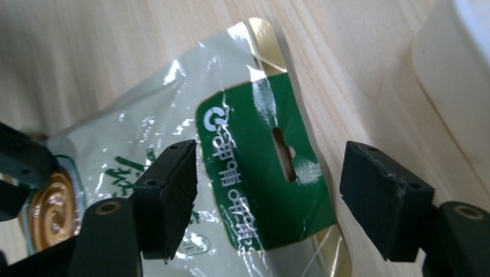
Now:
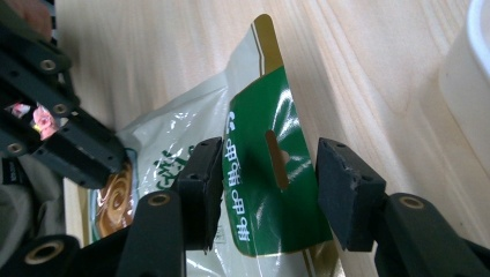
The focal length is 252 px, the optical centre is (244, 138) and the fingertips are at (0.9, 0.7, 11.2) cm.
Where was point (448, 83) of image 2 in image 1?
[424, 61]
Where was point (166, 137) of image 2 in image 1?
[115, 141]
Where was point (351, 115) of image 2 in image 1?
[323, 102]
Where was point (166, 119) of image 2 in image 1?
[112, 120]
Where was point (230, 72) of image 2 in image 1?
[193, 61]
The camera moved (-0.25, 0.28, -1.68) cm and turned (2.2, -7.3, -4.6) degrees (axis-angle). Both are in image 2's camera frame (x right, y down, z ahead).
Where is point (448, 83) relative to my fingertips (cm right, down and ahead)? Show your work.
Match in image 1: (424, 61)
Lens distortion: small
With the camera's turn undone = (424, 61) rotated by (-2.2, 7.3, 4.6) degrees = (481, 81)
Disparity in x = 481 − 448 = 33 px
Pixels from centre = 481 − 244 = 237 px
Depth = (focal length × move right − pixels from centre × move ahead) / disparity = (252 × (-0.25) − 237 × (-1.68)) / 33 = (-63 − (-398.16)) / 33 = 335.16 / 33 = 10.2 cm
Right of the camera = (x − centre x) × depth / focal length = (448 − 244) × 10.2 / 252 = 8.3 cm
Down from the camera = (y − centre y) × depth / focal length = (83 − 138) × 10.2 / 252 = -2.2 cm
From the fingertips = (right, down, depth) − fingertips = (8.3, -2.2, 10.2) − (0.9, 0.7, 11.2) = (7.4, -2.9, -1.0) cm
Between the fingers? no
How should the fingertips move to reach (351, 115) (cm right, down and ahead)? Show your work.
Match in image 1: (323, 102)
Lens distortion: small
With the camera's turn undone = (323, 102) rotated by (-2.2, 7.3, 4.6) degrees = (362, 118)
Disparity in x = 362 − 351 = 11 px
Pixels from centre = 362 − 244 = 118 px
Depth = (focal length × move right − pixels from centre × move ahead) / disparity = (252 × (-0.25) − 118 × (-1.68)) / 11 = (-63 − (-198.24)) / 11 = 135.24 / 11 = 12.3 cm
Right of the camera = (x − centre x) × depth / focal length = (351 − 244) × 12.3 / 252 = 5.2 cm
Down from the camera = (y − centre y) × depth / focal length = (115 − 138) × 12.3 / 252 = -1.1 cm
From the fingertips = (right, down, depth) − fingertips = (5.2, -1.1, 12.3) − (0.9, 0.7, 11.2) = (4.3, -1.8, 1.1) cm
Between the fingers? no
